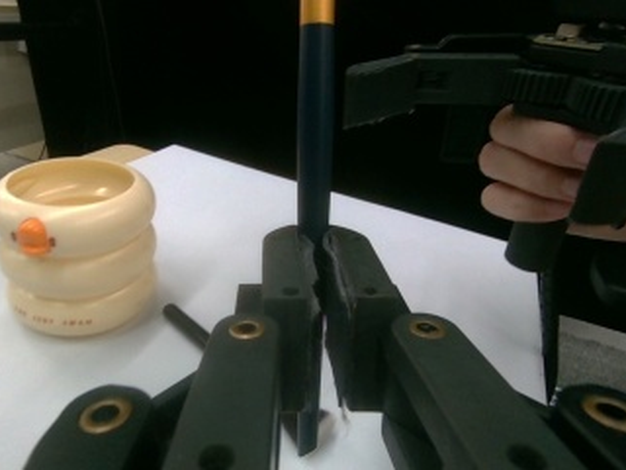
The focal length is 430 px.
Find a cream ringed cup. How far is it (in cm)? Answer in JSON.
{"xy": [69, 243], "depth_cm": 24.8}
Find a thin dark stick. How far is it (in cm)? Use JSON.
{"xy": [312, 128], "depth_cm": 8.4}
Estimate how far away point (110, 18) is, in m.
1.272
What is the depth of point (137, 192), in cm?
27.8
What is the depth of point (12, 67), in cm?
148.9
